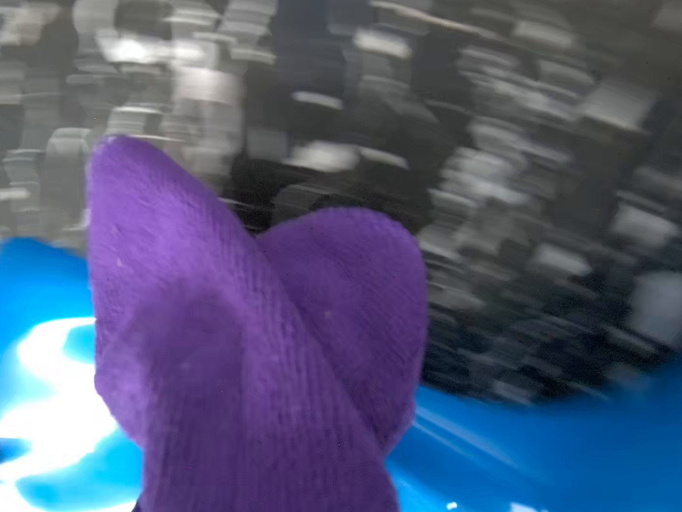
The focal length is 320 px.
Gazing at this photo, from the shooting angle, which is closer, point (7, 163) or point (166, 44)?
point (166, 44)

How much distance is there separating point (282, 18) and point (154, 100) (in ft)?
0.19

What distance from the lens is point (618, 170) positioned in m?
0.10

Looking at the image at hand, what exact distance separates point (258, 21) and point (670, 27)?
4.62 inches

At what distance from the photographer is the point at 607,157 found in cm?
10.2

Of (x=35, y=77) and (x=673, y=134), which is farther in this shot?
(x=35, y=77)

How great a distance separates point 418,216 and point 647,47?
71 mm

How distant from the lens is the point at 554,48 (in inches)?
3.84

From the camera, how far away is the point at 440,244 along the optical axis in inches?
4.55

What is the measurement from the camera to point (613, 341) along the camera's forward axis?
0.11 meters

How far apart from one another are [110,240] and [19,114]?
0.11m

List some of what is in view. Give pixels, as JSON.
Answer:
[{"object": "cloth", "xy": [252, 342]}]

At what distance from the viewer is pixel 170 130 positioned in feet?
0.40

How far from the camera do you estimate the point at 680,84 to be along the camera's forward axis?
0.10 metres

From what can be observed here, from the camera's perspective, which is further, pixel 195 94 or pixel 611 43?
pixel 195 94

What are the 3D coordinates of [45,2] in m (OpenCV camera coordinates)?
(-0.118, -0.095, 0.118)

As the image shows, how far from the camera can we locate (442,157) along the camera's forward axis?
0.11 meters

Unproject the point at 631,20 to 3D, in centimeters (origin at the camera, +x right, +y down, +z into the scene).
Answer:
(7.7, -5.9, 9.4)
